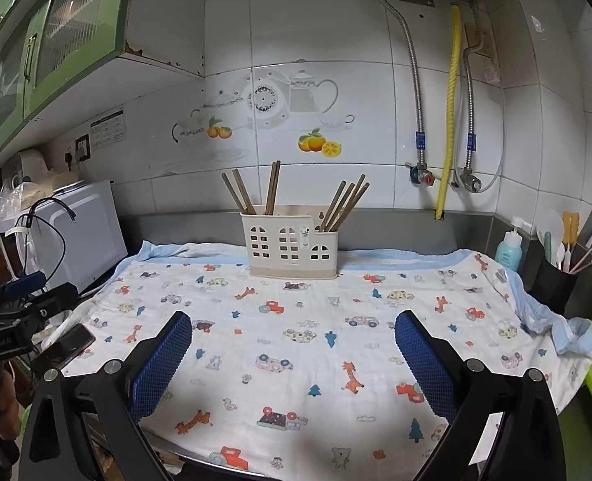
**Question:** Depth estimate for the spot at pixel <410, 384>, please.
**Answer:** 274 mm

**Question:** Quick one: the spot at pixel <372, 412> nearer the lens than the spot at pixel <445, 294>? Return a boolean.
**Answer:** true

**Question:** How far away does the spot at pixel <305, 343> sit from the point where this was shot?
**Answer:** 365 mm

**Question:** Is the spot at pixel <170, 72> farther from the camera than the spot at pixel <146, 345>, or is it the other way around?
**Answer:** the spot at pixel <170, 72>

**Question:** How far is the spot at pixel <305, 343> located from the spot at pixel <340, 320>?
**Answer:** 81 mm

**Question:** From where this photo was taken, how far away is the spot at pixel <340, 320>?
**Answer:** 412 mm

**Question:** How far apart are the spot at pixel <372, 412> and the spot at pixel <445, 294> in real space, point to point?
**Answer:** 301 mm

